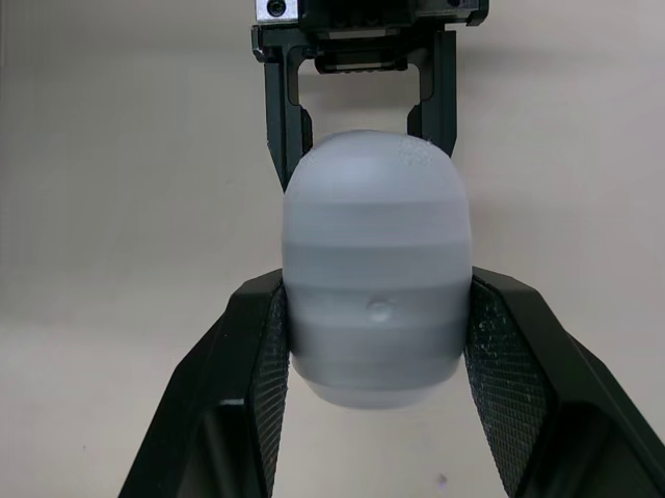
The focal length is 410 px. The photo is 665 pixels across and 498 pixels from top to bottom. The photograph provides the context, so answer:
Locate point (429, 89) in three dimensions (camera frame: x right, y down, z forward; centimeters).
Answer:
(3.6, -6.1, 15.4)

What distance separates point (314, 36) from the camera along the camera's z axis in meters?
0.146

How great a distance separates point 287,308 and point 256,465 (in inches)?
1.24

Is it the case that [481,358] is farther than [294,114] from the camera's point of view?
No

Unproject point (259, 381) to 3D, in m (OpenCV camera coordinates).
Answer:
(-0.012, 0.021, 0.064)

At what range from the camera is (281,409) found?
0.080 metres

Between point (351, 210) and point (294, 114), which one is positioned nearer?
point (351, 210)

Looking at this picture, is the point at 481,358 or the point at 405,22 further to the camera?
the point at 405,22

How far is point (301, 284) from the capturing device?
84mm

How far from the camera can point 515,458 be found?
0.221 feet

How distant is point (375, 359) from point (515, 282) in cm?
3.2

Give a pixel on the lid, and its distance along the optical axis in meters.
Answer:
[376, 301], 0.080 meters

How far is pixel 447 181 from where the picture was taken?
0.085 metres

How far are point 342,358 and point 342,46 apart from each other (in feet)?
0.421

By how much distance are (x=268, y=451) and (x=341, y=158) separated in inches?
2.24

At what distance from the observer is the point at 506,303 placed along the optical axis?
0.072 m

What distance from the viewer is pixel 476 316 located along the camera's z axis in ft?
0.275

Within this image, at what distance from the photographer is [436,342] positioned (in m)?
0.083
